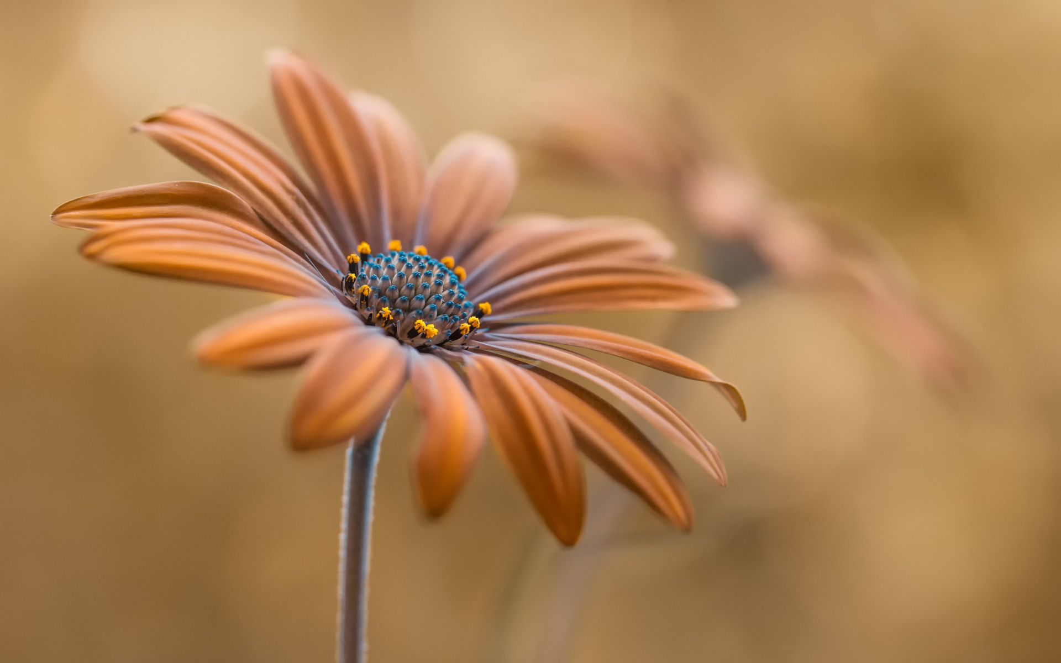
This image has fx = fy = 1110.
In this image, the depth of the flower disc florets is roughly 10.0 cm.
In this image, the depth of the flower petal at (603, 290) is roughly 10.0 cm.
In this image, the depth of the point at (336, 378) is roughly 7.1 cm.
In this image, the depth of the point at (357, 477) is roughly 8.4 cm.
